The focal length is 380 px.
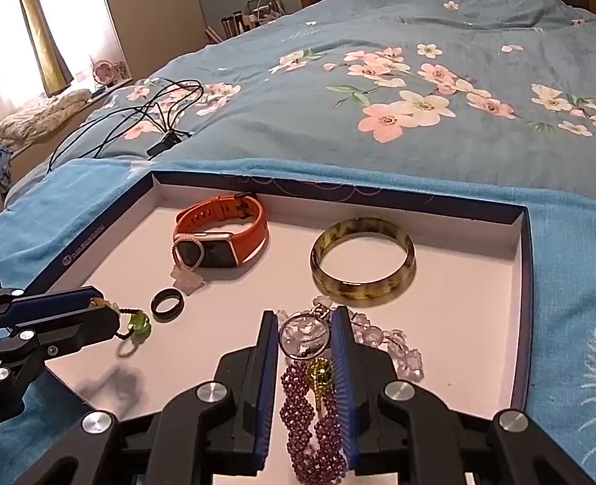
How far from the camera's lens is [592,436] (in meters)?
0.111

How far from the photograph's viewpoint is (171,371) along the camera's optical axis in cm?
18.9

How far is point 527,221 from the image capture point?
0.588ft

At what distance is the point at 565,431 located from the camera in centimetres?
11.9

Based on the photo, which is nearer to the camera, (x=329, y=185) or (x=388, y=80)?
(x=329, y=185)

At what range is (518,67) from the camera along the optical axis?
2.259ft

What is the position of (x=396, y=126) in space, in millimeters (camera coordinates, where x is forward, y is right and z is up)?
(462, 129, 150)

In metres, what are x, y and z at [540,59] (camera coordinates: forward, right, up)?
(0.725, 0.619, 0.460)

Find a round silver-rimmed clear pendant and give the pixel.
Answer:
[305, 337]

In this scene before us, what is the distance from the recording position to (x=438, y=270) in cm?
20.6

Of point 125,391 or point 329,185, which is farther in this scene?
point 329,185

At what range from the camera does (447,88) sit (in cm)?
55.5

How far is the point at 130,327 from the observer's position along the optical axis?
208 millimetres

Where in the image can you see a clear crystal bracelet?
[398, 348]

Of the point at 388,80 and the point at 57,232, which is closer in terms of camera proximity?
the point at 57,232

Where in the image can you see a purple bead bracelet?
(306, 430)

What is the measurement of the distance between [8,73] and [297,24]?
190.7 centimetres

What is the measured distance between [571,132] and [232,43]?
1.190 m

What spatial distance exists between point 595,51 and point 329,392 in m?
1.216

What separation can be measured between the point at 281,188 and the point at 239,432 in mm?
207
